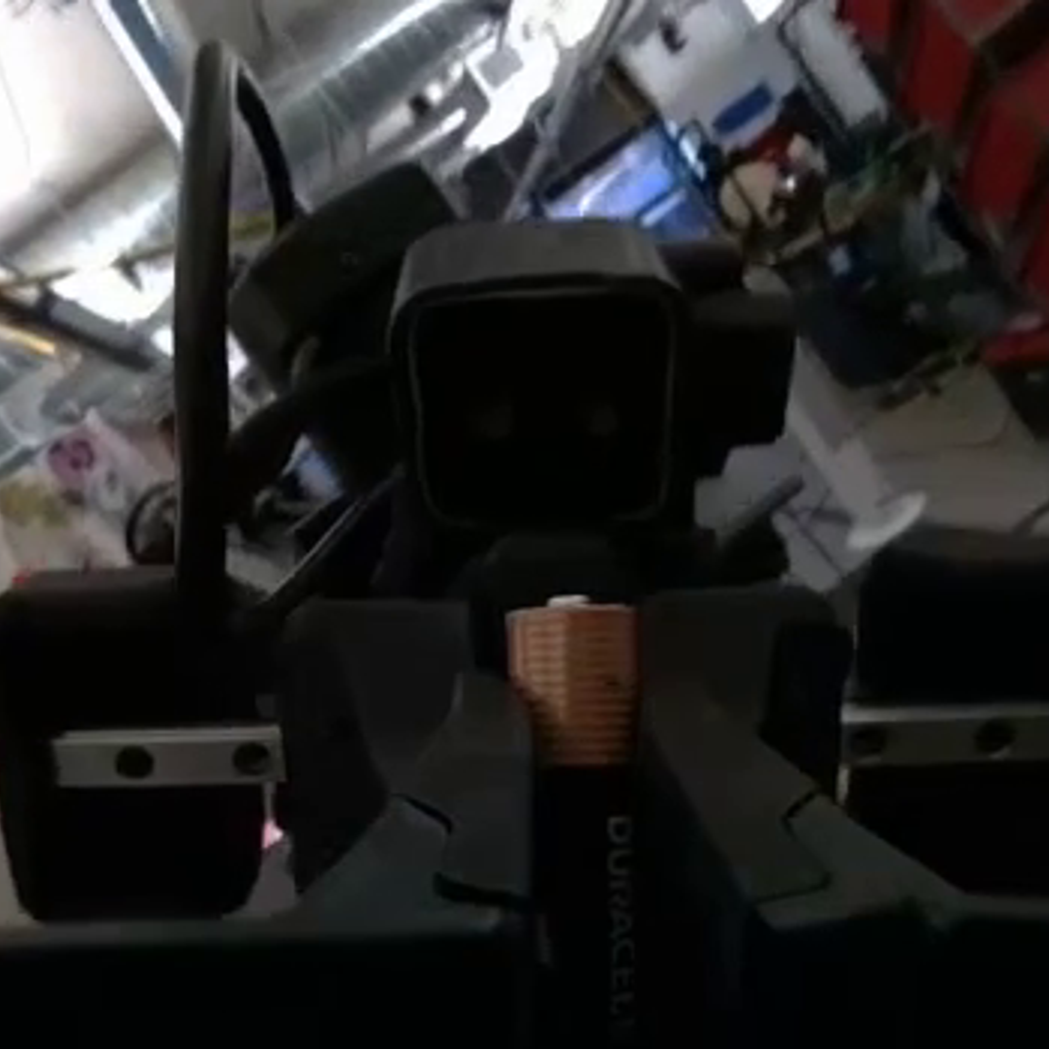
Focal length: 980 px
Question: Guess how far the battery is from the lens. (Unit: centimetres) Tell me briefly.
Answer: 9 centimeters or so.

